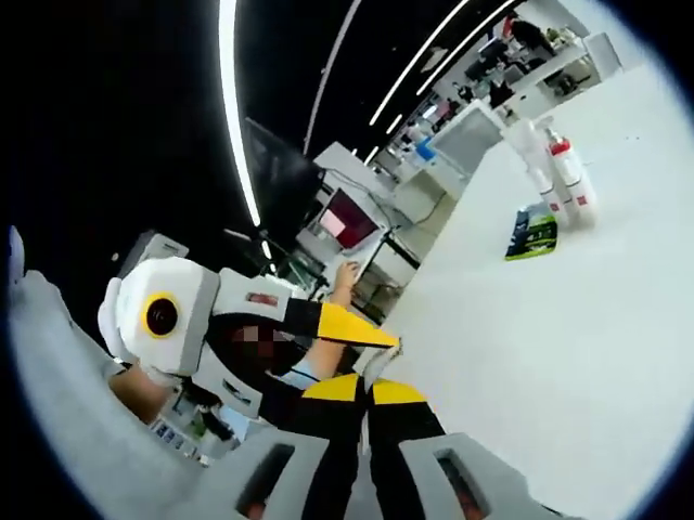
Question: At which pixel can you see the dark green packet, and how far away, in centimetres? Don't guess: give 'none' if it isn't shown.
Answer: column 531, row 233, 33.5 cm

Question: From the camera, how far is pixel column 487, row 445?
Answer: It's roughly 17.0 cm from the lens.

Question: Say which is more distant from the camera: pixel column 270, row 406 or pixel column 464, row 280.
Answer: Probably pixel column 464, row 280.

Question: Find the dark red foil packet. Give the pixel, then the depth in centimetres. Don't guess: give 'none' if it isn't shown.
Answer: none

